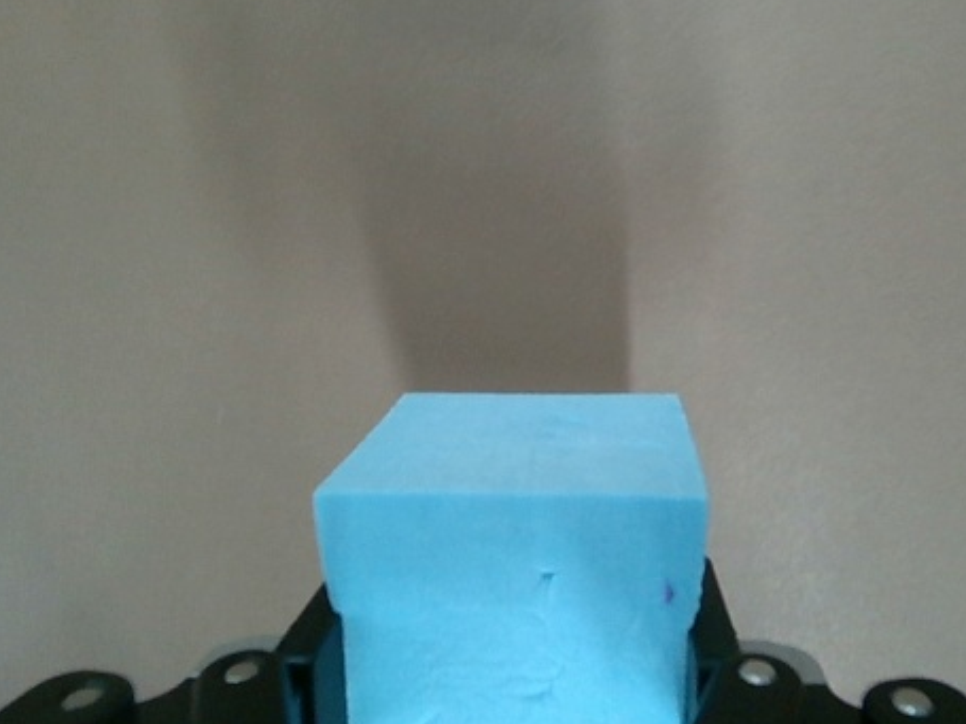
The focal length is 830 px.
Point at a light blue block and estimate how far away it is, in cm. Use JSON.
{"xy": [514, 538], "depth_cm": 12.7}
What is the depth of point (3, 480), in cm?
26.0
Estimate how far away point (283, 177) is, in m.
0.24
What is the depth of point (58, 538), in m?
0.26
